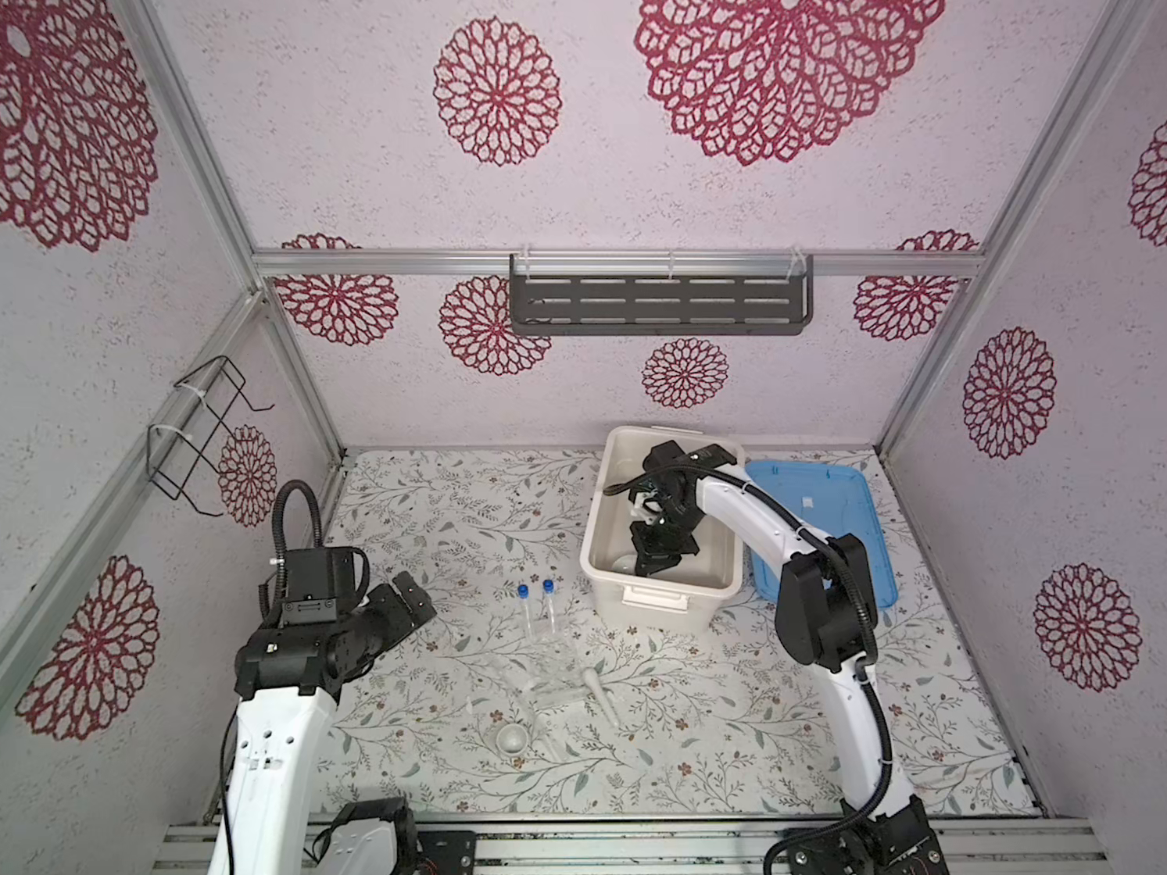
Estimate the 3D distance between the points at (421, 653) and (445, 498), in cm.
33.6
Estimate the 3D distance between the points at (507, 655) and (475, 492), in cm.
36.4
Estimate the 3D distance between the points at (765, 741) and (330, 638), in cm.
64.5
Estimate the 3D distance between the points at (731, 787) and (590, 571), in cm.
36.2
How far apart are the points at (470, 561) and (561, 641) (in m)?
0.234
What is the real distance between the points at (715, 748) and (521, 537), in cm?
49.7
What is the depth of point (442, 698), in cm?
90.0
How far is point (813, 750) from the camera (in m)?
0.853
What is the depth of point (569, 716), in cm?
88.1
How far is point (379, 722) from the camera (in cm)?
87.4
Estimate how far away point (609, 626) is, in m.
0.976
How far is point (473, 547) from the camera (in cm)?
108.5
